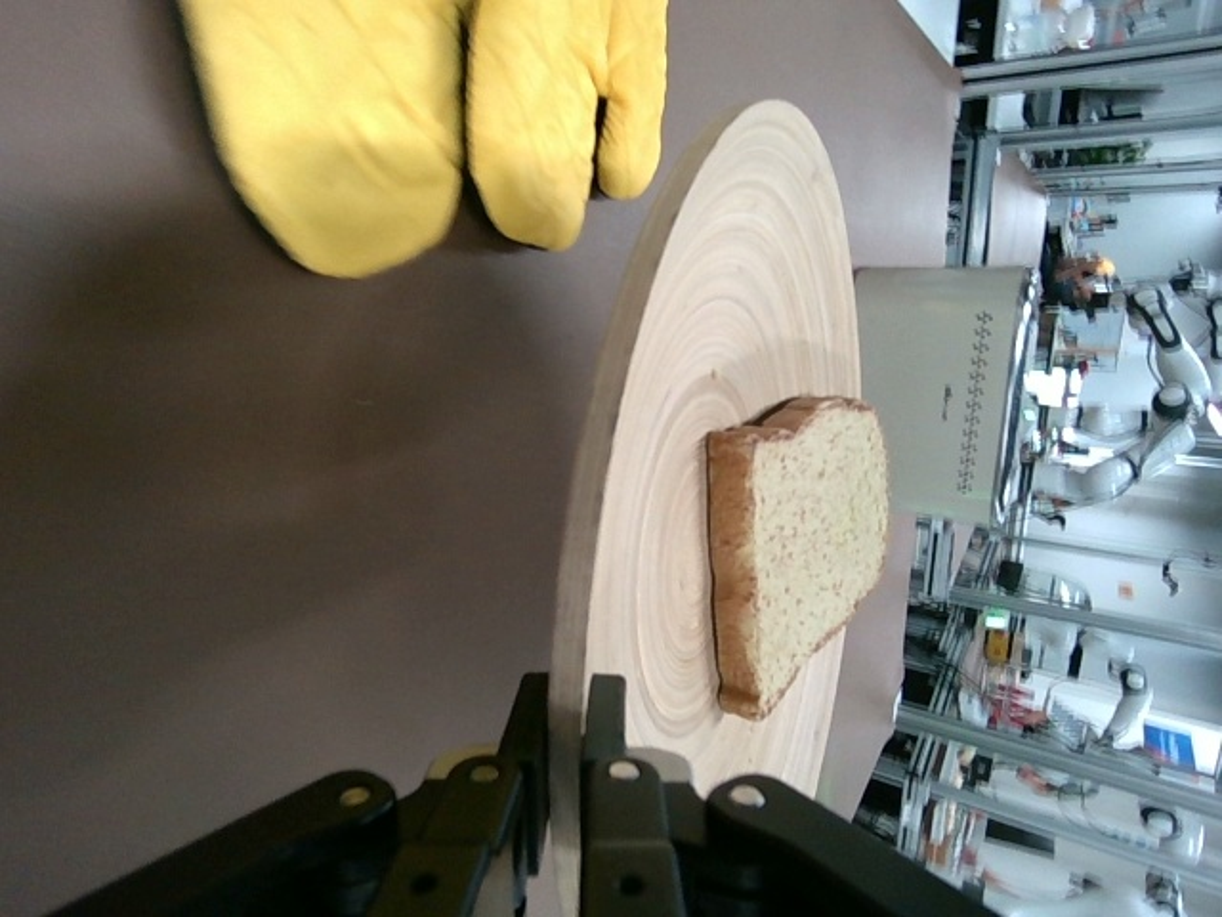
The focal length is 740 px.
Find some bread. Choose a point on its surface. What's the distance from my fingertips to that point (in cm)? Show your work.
Where the fingertips would meet: pixel (570, 746), depth ≈ 16.4 cm
Bread: pixel (795, 476), depth ≈ 25.9 cm
Forward = object depth − fingertip depth = 25.9 − 16.4 = 9.5 cm
Right of the fingertips ≈ 7.3 cm
Down from the fingertips ≈ -5.9 cm
Total distance = √(forward² + right² + down²) = √(9.5² + 7.3² + (-5.9)²) = 13.4 cm
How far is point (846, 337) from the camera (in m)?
0.305
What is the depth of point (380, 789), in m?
0.113
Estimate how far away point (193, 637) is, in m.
0.216
